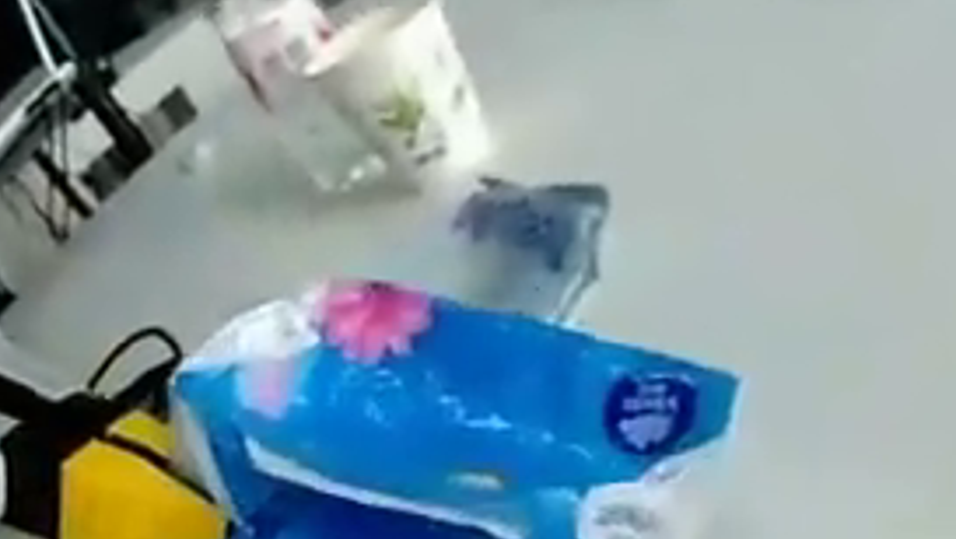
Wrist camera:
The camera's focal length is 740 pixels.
> Width of the paper cup please. (in centimeters) A rough figure will do. Answer in JSON.
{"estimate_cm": 6}
> Roughly how far is the blue tissue pack near (442, 470) from the paper cup near (393, 75) in the actual scene, in centimeters? A rough figure will do. Answer in JSON.
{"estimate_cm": 21}
> How far does the camera sit from the paper cup, in centimeters? A rough figure will do. Answer in JSON.
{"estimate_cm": 31}
